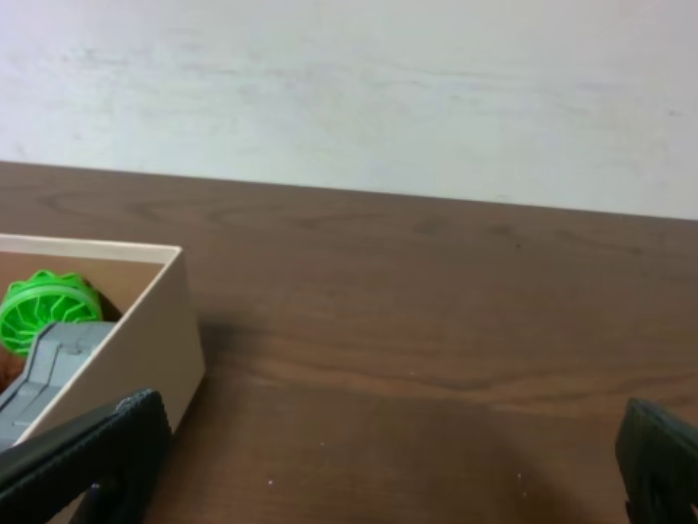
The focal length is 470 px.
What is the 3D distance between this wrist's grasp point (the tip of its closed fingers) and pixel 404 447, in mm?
212

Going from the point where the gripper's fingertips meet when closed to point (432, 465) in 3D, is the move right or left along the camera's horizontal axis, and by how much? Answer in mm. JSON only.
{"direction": "right", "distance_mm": 43}

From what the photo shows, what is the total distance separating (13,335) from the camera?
27.5cm

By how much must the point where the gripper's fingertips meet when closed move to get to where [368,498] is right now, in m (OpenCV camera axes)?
(0.004, 0.097, 0.167)

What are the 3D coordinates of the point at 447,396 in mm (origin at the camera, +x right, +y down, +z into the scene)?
(69, 94, 324)

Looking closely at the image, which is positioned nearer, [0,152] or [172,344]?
[172,344]

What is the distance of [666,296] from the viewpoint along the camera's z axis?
42.5 centimetres

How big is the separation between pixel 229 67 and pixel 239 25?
0.048 metres

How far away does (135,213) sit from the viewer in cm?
55.6

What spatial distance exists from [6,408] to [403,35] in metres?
0.470

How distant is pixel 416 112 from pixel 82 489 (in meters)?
0.527

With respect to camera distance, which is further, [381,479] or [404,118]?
[404,118]

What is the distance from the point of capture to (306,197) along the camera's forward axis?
602mm

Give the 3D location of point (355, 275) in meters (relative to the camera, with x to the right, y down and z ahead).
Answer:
(0.007, 0.013, 0.451)

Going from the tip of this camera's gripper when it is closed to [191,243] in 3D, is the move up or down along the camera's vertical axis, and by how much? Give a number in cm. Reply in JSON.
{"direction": "up", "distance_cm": 5.3}

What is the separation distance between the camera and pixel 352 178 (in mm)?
601

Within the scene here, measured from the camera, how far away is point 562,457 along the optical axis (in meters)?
0.281

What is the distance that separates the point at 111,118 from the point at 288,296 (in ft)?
1.224

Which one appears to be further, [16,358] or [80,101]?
[80,101]

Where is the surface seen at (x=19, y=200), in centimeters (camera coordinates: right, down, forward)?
(-38.6, -7.3, 58.2)

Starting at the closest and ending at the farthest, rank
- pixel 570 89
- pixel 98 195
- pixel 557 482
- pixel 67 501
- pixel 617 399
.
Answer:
1. pixel 67 501
2. pixel 557 482
3. pixel 617 399
4. pixel 570 89
5. pixel 98 195

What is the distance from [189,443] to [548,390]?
0.242 meters

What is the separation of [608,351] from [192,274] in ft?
1.209

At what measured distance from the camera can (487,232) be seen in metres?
0.529

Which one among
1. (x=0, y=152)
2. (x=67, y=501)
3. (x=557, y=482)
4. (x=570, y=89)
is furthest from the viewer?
(x=0, y=152)

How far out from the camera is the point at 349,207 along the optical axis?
22.80 inches

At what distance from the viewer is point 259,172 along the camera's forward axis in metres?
0.618
